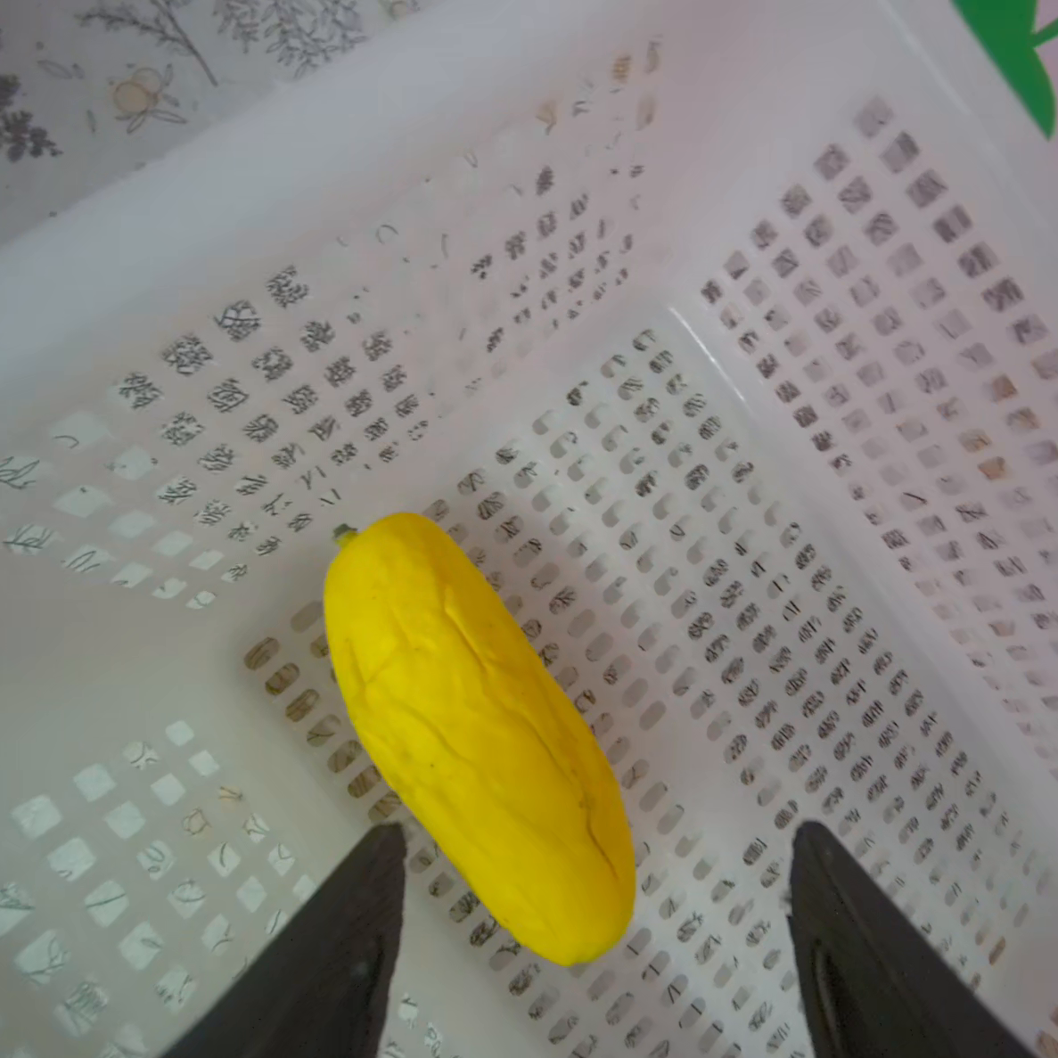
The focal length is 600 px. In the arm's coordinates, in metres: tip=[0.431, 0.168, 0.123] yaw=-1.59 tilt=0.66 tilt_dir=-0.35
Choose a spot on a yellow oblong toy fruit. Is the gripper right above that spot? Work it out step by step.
Yellow oblong toy fruit: pixel (478, 741)
Where the gripper would land: (537, 778)
Gap right in the image ≈ -0.014 m
Gap up in the image ≈ 0.009 m
Image right, in the arm's axes = (cos(yaw), sin(yaw)) = (cos(-1.59), sin(-1.59)) = (-0.019, -1.000)
Image up, in the arm's axes = (-sin(yaw), cos(yaw)) = (1.000, -0.019)
Move = gap right * image right + gap up * image up = -0.014 * (-0.019, -1.000) + 0.009 * (1.000, -0.019) = (0.009, 0.014) m
Target = tip + move = (0.431, 0.168) + (0.009, 0.014) = (0.440, 0.182) m
Distance to move = sqrt(0.009^2 + 0.014^2) = 0.017 m
Lined up (within 0.02 m)? 0.017 < 0.02, so yes
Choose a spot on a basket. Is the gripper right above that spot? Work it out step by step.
Basket: pixel (686, 299)
Where the gripper would land: (537, 778)
Gap right in the image ≈ 0.059 m
Gap up in the image ≈ 0.142 m
Image right, in the arm's axes = (cos(yaw), sin(yaw)) = (cos(-1.59), sin(-1.59)) = (-0.019, -1.000)
Image up, in the arm's axes = (-sin(yaw), cos(yaw)) = (1.000, -0.019)
Move = gap right * image right + gap up * image up = 0.059 * (-0.019, -1.000) + 0.142 * (1.000, -0.019) = (0.141, -0.062) m
Target = tip + move = (0.431, 0.168) + (0.141, -0.062) = (0.572, 0.106) m
Distance to move = sqrt(0.141^2 + (-0.062)^2) = 0.154 m
Lined up (within 0.02 m)? 0.154 >= 0.02, so no
